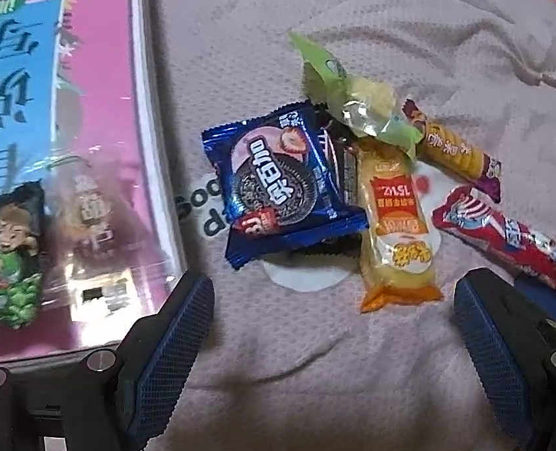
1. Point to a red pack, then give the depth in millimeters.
(518, 243), 202 mm
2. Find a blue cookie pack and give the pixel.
(284, 177)
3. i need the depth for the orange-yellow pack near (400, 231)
Close to 202 mm.
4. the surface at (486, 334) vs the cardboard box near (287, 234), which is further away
I can't tell, because I don't see any cardboard box.
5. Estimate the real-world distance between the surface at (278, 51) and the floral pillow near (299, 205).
I don't see any floral pillow in this image.
